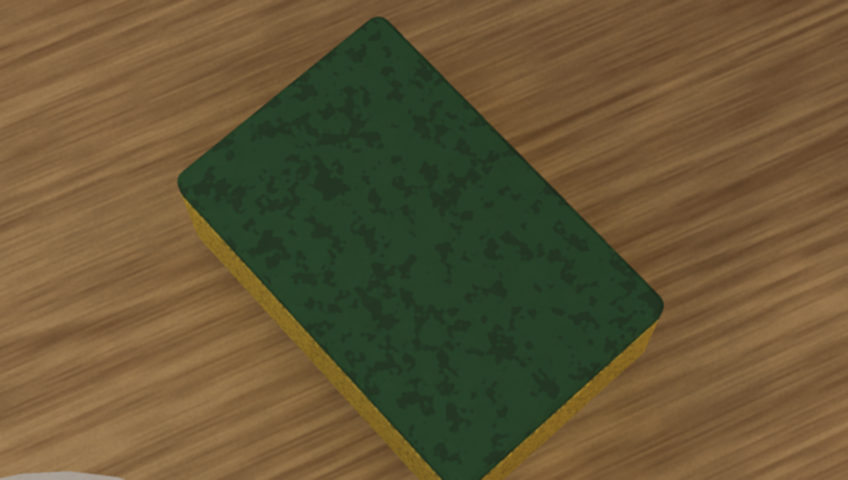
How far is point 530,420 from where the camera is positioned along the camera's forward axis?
1.154 feet

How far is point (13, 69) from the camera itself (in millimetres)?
414

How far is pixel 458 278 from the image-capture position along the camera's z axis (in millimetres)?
361

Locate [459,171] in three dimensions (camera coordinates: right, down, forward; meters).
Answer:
(0.008, -0.015, 0.369)

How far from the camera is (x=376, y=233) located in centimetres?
36.4

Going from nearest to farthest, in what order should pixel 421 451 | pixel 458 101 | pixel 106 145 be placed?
pixel 421 451 < pixel 458 101 < pixel 106 145

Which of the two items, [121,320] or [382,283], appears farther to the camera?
[121,320]

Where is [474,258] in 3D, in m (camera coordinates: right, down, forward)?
(0.011, 0.004, 0.363)

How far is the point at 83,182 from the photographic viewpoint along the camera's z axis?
405 millimetres

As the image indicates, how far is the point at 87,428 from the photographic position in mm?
387

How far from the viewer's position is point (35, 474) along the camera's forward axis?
11.03 inches

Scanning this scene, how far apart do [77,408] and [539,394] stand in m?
0.107

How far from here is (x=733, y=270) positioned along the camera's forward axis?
398mm

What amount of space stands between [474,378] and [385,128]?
58 millimetres

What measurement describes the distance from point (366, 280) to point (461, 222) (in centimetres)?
2.4

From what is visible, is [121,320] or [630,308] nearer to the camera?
[630,308]

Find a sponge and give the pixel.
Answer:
[419,259]

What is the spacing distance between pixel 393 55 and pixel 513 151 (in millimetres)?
34
